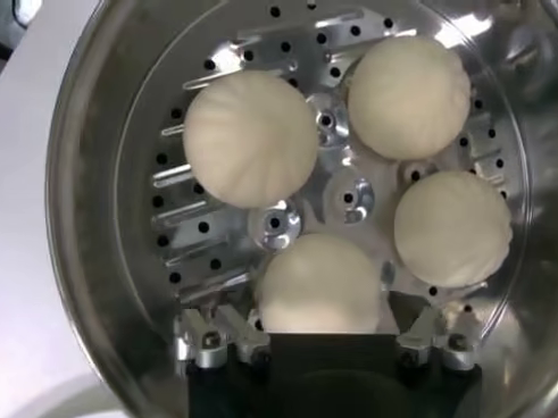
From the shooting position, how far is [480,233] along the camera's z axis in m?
0.203

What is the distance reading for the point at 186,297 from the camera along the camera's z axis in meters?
0.227

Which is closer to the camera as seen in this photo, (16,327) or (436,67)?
(436,67)

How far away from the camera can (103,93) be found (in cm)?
17.1

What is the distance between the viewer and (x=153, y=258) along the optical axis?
8.66 inches

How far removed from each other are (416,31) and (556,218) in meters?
0.156

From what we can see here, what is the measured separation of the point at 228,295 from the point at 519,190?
21.4 cm

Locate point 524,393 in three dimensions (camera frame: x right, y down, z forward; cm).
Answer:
(13.8, 10.4, 19.9)

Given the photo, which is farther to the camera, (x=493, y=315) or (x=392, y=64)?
(x=493, y=315)

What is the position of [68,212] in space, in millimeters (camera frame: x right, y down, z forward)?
(-84, 2, 154)

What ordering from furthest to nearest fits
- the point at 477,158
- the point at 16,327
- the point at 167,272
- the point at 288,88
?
1. the point at 16,327
2. the point at 477,158
3. the point at 167,272
4. the point at 288,88

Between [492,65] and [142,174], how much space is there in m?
0.237

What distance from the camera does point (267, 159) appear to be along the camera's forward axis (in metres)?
0.185

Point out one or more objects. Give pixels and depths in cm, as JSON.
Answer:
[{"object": "others", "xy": [250, 136], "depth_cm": 18.2}]

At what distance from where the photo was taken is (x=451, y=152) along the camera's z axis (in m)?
0.248

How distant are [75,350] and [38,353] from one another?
1.22 inches

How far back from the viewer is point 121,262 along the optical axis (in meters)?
0.204

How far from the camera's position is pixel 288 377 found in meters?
0.134
